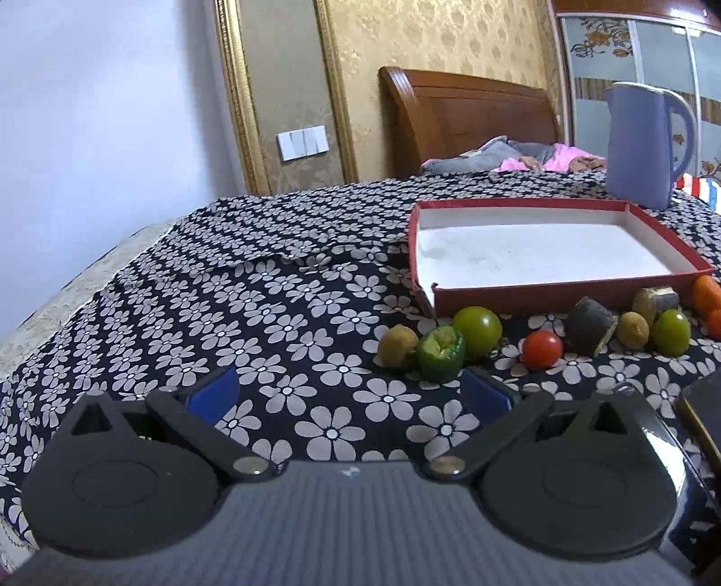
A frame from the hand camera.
An instruction says 'move ___ from the brown-yellow fruit at (396,346) to reach the small yellow fruit at (632,330)' in the camera's view. Which word would make it wrong, left or right? -> left
If I exchange the positions of the small yellow fruit at (632,330) and the brown-yellow fruit at (396,346), which way does the small yellow fruit at (632,330) travel in this photo, right or left? -> left
Within the frame, could more equal-width items be lined up side by side to the right of the red tomato at (541,346) than to its left? -> no
